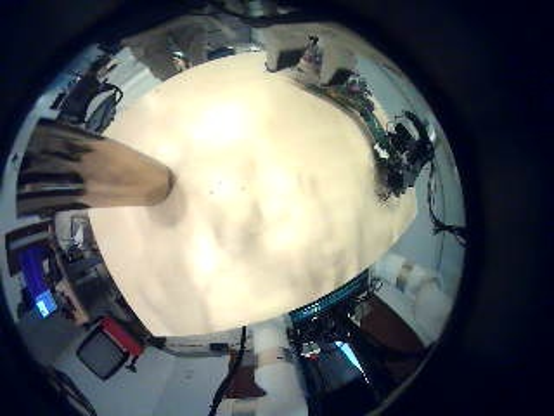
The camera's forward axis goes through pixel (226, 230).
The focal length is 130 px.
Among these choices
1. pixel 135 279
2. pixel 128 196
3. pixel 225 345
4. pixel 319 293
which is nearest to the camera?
pixel 128 196

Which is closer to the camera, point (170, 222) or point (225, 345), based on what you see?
point (170, 222)

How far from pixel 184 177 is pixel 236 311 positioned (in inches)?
13.60

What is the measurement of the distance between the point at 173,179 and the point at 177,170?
20 mm

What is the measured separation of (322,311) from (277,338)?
201mm

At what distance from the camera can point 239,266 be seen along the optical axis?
282 millimetres

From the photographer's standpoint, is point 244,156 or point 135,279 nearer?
point 244,156

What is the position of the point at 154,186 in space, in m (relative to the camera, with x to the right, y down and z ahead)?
(-0.125, -0.076, 0.197)

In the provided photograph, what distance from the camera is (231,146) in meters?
0.24

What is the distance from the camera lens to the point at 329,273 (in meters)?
0.26

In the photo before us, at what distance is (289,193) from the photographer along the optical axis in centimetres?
24.4

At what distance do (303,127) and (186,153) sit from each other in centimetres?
27.3

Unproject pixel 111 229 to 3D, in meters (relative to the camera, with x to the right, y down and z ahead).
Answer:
(-0.344, -0.003, 0.301)

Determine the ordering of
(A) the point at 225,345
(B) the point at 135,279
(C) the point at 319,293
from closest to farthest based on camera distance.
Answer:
1. (C) the point at 319,293
2. (B) the point at 135,279
3. (A) the point at 225,345

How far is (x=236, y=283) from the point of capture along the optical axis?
28.9 cm

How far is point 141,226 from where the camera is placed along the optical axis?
288mm

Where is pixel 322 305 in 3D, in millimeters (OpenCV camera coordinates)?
(306, 243, 320)

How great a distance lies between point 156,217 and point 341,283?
50.3cm

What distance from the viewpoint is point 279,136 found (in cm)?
22.6

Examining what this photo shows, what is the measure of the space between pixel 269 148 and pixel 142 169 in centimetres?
23.7

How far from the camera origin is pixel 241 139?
0.23 meters

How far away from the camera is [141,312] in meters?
0.34

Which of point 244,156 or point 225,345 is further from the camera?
point 225,345
